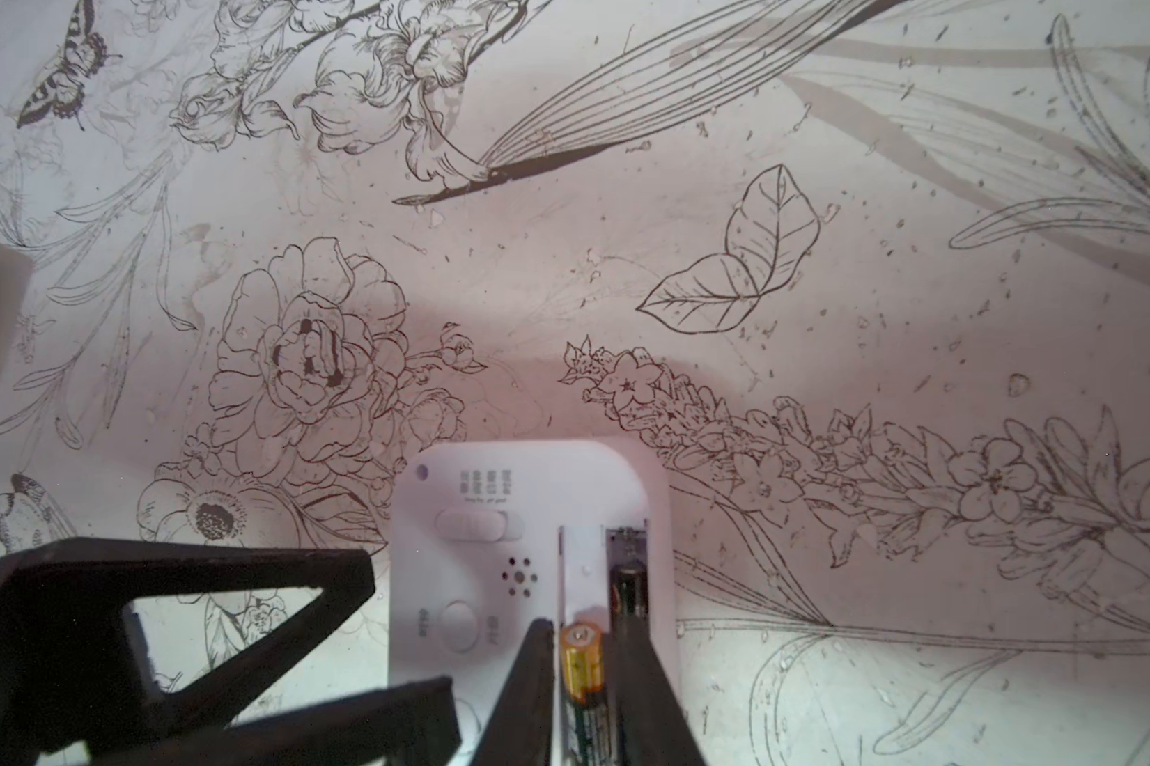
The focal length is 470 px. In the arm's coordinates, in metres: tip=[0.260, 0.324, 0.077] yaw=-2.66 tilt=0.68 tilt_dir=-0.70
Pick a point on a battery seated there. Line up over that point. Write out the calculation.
Battery seated there: pixel (628, 588)
Going straight down, the gripper lands at: (611, 614)
Gap right in the image ≈ 0.003 m
Gap up in the image ≈ 0.006 m
Image right, in the arm's axes = (cos(yaw), sin(yaw)) = (cos(-2.66), sin(-2.66)) = (-0.886, -0.463)
Image up, in the arm's axes = (-sin(yaw), cos(yaw)) = (0.463, -0.886)
Move = gap right × image right + gap up × image up = 0.003 × (-0.886, -0.463) + 0.006 × (0.463, -0.886) = (0.000, -0.007) m
New position = tip + move = (0.260, 0.324) + (0.000, -0.007) = (0.260, 0.317) m
Distance to move = √(0.000² + (-0.007)²) = 0.007 m
Lined up before the move (within 0.02 m)? 0.007 < 0.02, so yes
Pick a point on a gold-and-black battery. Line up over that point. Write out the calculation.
Gold-and-black battery: pixel (581, 684)
Going straight down, the gripper lands at: (611, 614)
Gap right in the image ≈ -0.008 m
Gap up in the image ≈ -0.015 m
Image right, in the arm's axes = (cos(yaw), sin(yaw)) = (cos(-2.66), sin(-2.66)) = (-0.886, -0.463)
Image up, in the arm's axes = (-sin(yaw), cos(yaw)) = (0.463, -0.886)
Move = gap right × image right + gap up × image up = -0.008 × (-0.886, -0.463) + (-0.015) × (0.463, -0.886) = (0.000, 0.017) m
New position = tip + move = (0.260, 0.324) + (0.000, 0.017) = (0.260, 0.341) m
Distance to move = √(0.000² + 0.017²) = 0.017 m
Lined up before the move (within 0.02 m)? 0.017 < 0.02, so yes
